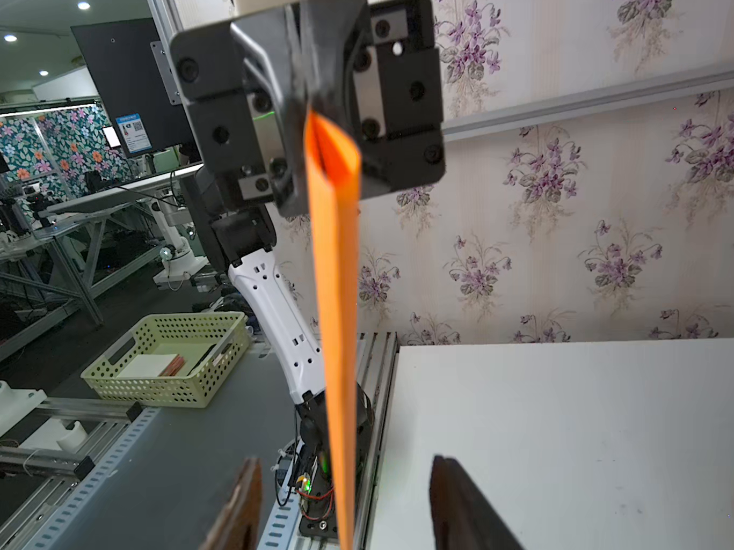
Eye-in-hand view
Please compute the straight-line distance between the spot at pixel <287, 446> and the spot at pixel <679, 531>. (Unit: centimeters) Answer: 49.4 cm
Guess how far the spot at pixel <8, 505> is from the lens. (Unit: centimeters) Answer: 64.0 cm
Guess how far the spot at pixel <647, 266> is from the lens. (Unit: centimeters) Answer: 67.4 cm
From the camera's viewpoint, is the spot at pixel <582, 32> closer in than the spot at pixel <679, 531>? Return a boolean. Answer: false
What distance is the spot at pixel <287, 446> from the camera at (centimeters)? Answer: 58.6 cm
